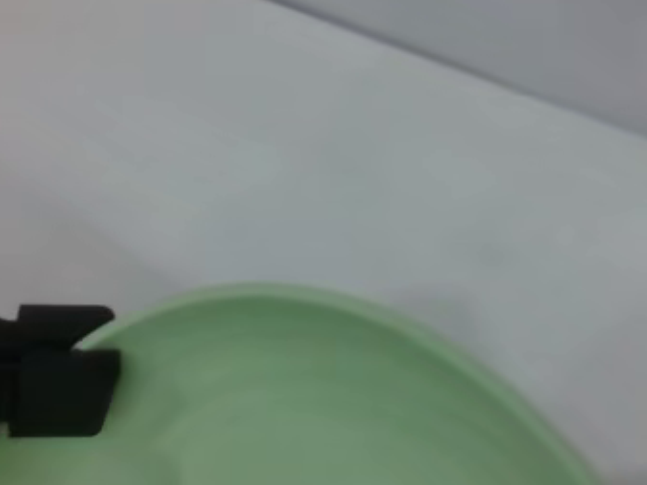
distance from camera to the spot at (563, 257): 17 inches
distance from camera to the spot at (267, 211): 20 inches
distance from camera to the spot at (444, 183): 19 inches
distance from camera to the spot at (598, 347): 16 inches
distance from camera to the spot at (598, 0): 16 inches
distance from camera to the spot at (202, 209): 21 inches
